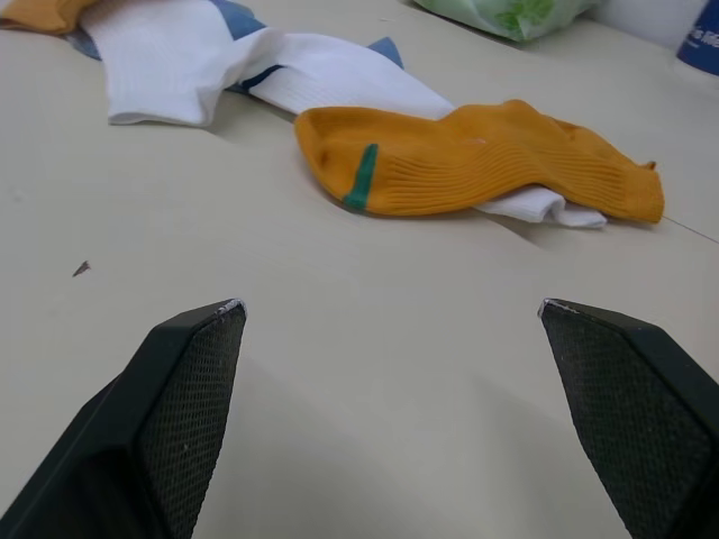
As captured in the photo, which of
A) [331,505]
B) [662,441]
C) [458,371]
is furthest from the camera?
[458,371]

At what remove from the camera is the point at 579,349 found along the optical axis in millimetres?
88

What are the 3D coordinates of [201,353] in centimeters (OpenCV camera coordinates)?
(-2.7, 1.5, 7.6)

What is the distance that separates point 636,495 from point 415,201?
14.2 centimetres

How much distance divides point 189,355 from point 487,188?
6.24 inches

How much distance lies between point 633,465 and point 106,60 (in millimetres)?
286

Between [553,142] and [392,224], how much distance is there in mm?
106

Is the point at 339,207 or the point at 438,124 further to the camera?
the point at 438,124

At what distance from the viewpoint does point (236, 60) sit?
214mm

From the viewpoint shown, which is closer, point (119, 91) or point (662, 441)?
point (662, 441)

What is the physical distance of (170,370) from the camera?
0.215ft

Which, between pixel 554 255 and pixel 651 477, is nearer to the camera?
pixel 651 477

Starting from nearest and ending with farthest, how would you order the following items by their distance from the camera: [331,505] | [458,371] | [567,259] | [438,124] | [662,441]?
[662,441]
[331,505]
[458,371]
[567,259]
[438,124]

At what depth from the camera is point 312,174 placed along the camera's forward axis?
206 millimetres

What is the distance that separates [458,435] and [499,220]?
11.0 cm

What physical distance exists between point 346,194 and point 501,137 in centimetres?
8.6

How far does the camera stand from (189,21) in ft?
0.861

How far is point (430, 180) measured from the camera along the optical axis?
20.0 centimetres

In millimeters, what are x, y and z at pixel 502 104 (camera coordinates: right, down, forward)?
(81, -92, 243)

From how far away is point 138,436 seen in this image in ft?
0.186

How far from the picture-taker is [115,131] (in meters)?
0.205

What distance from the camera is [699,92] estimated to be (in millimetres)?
388

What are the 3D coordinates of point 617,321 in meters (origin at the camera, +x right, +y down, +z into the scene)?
(0.048, 0.010, 0.079)
